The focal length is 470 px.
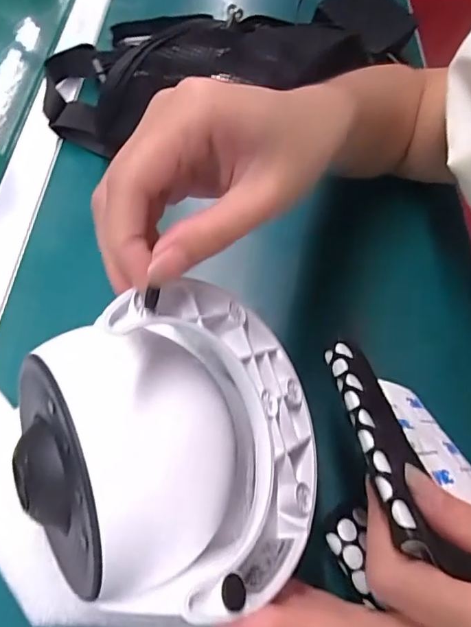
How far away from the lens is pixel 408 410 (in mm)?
260

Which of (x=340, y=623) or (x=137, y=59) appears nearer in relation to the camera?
(x=340, y=623)

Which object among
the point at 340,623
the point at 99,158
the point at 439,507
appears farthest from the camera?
the point at 99,158

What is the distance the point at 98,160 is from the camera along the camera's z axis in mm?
414

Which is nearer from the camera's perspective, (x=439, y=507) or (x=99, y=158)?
(x=439, y=507)

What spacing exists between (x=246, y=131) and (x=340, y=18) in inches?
13.14

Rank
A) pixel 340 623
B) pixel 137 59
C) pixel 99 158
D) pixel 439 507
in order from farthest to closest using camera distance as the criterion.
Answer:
pixel 99 158 → pixel 137 59 → pixel 439 507 → pixel 340 623

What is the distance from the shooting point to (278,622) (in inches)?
6.27

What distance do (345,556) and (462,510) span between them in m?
0.088

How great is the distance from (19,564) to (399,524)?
7.15 inches

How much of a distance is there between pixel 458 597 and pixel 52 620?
17.4 centimetres

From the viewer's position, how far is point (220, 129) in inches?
6.18

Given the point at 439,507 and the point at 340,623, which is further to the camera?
the point at 439,507

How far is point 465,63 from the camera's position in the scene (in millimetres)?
261

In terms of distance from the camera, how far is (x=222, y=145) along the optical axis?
0.161 meters

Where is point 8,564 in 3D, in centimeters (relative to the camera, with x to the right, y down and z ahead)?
(-11.3, 12.2, 23.2)

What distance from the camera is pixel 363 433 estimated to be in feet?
0.647

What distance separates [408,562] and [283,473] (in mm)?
55

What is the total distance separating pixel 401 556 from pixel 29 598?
0.172 m

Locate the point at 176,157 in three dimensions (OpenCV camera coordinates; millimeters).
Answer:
(-21, -53, 155)

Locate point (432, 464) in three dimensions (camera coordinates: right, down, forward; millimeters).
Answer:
(89, 68, 232)

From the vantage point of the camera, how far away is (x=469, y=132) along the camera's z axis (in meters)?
0.264

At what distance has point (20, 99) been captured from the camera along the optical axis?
1.449 ft
